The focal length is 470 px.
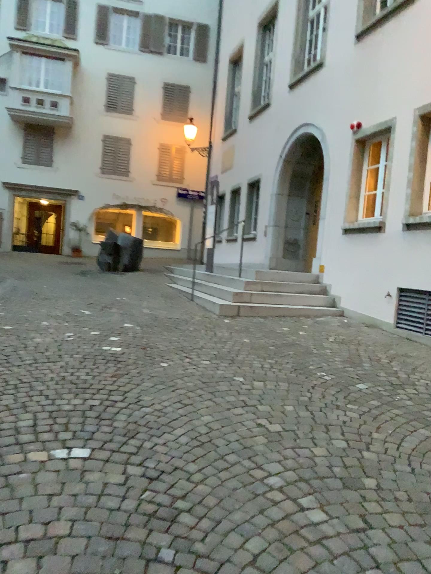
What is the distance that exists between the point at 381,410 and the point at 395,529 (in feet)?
4.85

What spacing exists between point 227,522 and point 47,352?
2.76m

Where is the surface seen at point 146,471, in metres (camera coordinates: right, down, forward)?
(-0.36, 1.00, 2.48)

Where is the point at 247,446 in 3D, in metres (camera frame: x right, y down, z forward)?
(0.19, 1.00, 2.85)

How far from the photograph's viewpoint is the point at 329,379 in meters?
4.21

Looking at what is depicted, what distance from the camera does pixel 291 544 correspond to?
2.01 m

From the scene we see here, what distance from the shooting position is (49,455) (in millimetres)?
2529

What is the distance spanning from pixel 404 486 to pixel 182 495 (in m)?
1.18

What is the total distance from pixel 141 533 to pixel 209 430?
3.56 ft

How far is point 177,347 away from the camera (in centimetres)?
487

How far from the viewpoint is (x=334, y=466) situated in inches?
105

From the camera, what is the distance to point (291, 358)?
15.6 feet

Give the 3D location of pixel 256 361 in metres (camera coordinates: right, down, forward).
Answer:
(0.40, 0.78, 4.61)

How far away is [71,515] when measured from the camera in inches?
80.8

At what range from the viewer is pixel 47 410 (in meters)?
3.10

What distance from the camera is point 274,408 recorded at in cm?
346

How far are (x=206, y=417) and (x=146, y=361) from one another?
1.27 metres
